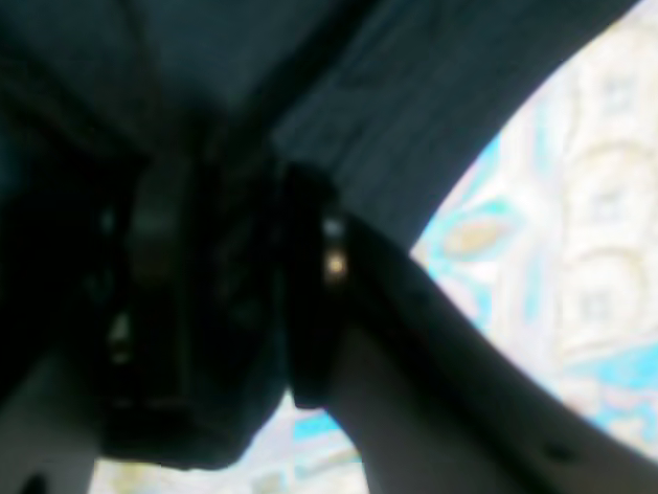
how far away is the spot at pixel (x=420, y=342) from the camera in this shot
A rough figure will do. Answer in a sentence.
In camera coordinates, the spot at pixel (x=420, y=342) has a depth of 7 cm.
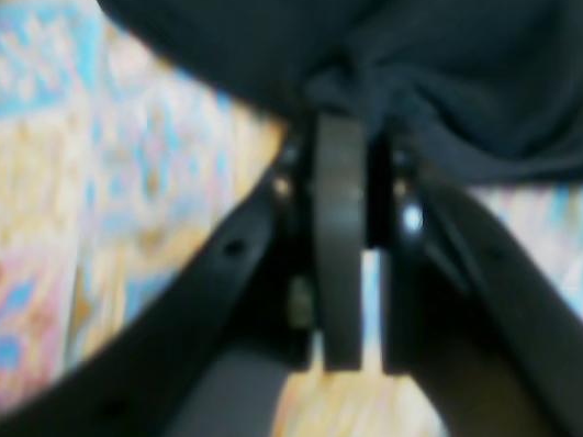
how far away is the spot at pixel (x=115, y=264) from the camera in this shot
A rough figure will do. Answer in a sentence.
In camera coordinates, the spot at pixel (x=115, y=264) has a depth of 33 cm.
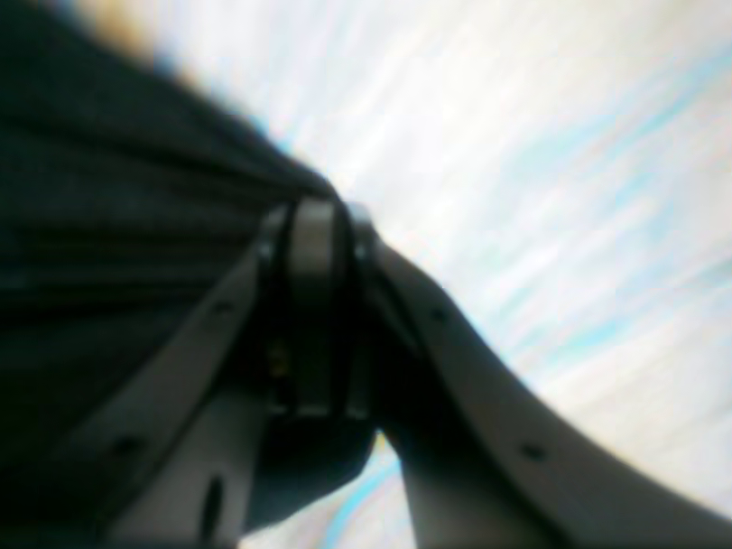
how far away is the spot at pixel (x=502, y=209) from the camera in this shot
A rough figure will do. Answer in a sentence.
In camera coordinates, the spot at pixel (x=502, y=209) has a depth of 19 cm.
